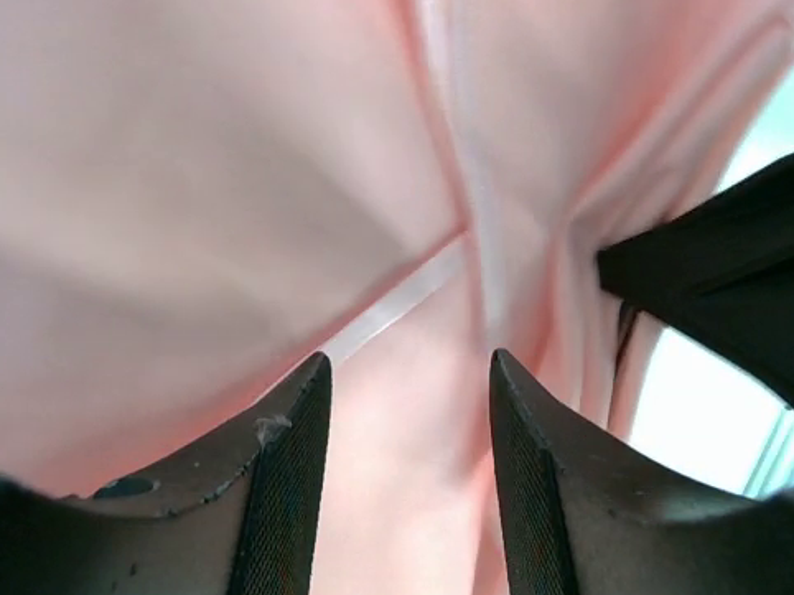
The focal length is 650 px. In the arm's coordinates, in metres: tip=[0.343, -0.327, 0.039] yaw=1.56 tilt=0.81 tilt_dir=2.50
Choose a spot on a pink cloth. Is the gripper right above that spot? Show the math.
Pink cloth: pixel (172, 129)
Going straight down, the gripper lands at: (353, 329)
Error right in the image ≈ -0.042 m
Error up in the image ≈ 0.053 m
Image right, in the arm's axes = (cos(yaw), sin(yaw)) = (cos(1.56), sin(1.56)) = (0.011, 1.000)
Image up, in the arm's axes = (-sin(yaw), cos(yaw)) = (-1.000, 0.011)
Move = error right · image right + error up · image up = -0.042 · (0.011, 1.000) + 0.053 · (-1.000, 0.011) = (-0.053, -0.041) m
Target = tip + move = (0.343, -0.327) + (-0.053, -0.041) = (0.290, -0.368) m
Length of the move = √((-0.053)² + (-0.041)²) = 0.067 m
Lined up (within 0.02 m)? 0.067 ≥ 0.02, so no
